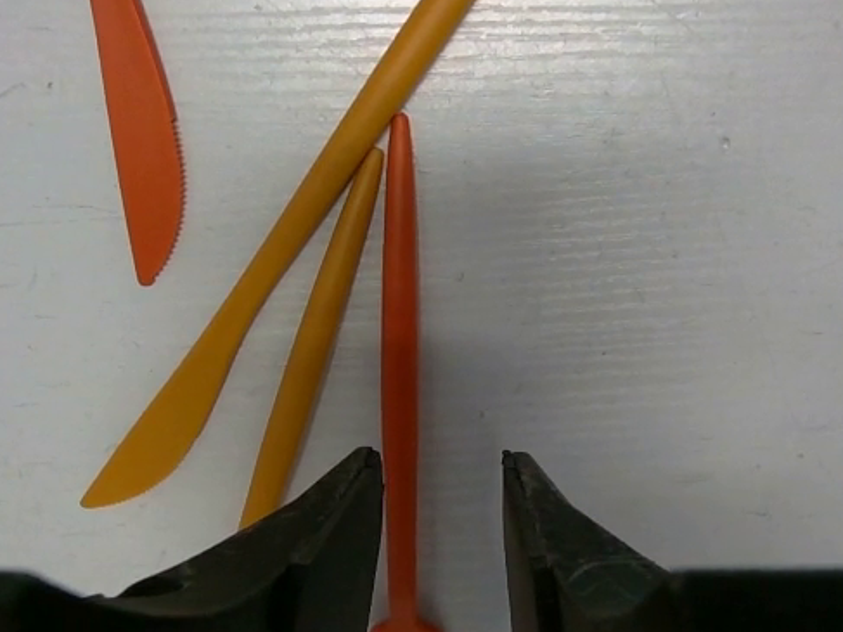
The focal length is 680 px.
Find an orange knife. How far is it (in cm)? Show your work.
Pixel: (137, 92)
Endpoints: (111, 127), (175, 117)
Apparent size = √((175 − 111)² + (127 − 117)²) = 65 px
Real size ≈ 1.4 cm
Depth = focal length × real size / apparent size = 680 × 1.4 / 65 = 14.6 cm
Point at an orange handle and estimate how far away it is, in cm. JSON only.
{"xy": [398, 260], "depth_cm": 15.3}
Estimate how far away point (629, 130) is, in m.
0.145
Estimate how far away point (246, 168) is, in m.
0.147
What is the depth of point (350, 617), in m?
0.108
